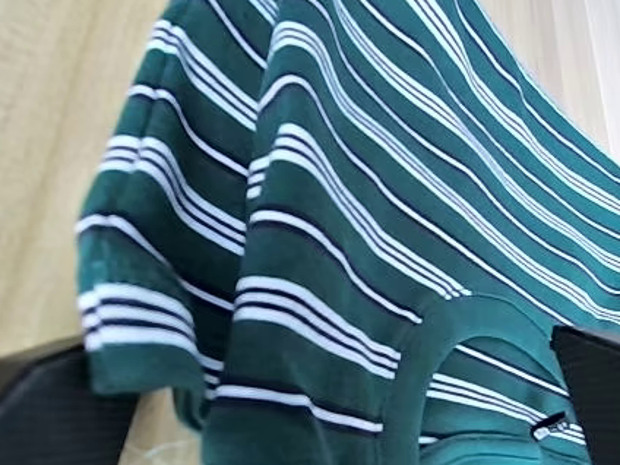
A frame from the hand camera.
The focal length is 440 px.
what is distance of pixel <557, 222> to the camera
A) 49 cm
B) 12 cm
C) 24 cm
C)
Estimate the camera's range to pixel <18, 304>.
A) 10 cm
B) 5 cm
A)
Looking at this photo, what's the depth of pixel <481, 356>?
A) 26 cm
B) 69 cm
C) 16 cm
D) 43 cm
C)
For this image, determine the depth of pixel <222, 48>.
A) 23 cm
B) 13 cm
C) 39 cm
D) 8 cm
B)
